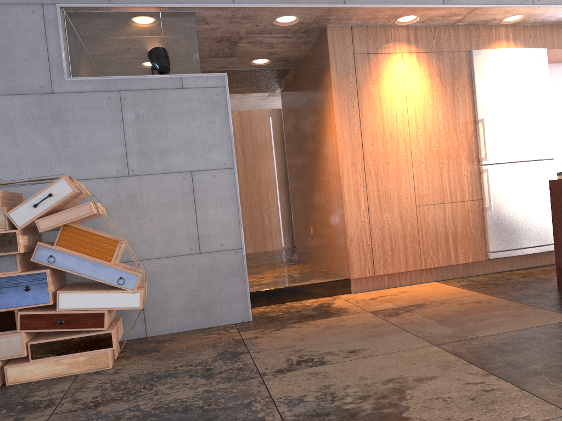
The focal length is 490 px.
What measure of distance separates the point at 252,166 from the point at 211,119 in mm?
5032

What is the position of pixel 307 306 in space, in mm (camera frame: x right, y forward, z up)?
(52, 4602, -806)

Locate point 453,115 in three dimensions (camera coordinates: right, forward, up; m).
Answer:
(1.63, 5.21, 1.13)

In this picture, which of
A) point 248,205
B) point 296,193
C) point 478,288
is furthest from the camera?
point 248,205

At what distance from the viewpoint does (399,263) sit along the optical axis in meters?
5.07

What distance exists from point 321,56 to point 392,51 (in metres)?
0.73

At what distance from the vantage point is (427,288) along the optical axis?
490cm

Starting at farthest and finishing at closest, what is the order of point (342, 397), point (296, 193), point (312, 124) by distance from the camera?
1. point (296, 193)
2. point (312, 124)
3. point (342, 397)

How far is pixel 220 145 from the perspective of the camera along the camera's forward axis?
414cm

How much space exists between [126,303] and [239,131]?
6.23m

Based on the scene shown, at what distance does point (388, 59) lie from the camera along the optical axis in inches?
198

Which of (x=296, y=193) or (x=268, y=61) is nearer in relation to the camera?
(x=268, y=61)

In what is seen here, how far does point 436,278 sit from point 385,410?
3251 mm

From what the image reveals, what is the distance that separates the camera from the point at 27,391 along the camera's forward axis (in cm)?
292

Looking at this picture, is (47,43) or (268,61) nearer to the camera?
(47,43)

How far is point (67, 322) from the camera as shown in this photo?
3171 mm

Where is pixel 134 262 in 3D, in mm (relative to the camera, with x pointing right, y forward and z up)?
(-1371, 3979, -342)

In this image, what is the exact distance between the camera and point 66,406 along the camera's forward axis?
2612 mm

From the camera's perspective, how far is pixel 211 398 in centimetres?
253

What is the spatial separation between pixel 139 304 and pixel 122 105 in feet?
5.52

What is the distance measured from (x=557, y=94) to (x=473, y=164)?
6.33ft

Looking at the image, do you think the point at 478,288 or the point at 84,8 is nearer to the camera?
the point at 84,8

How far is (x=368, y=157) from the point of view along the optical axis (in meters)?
4.98
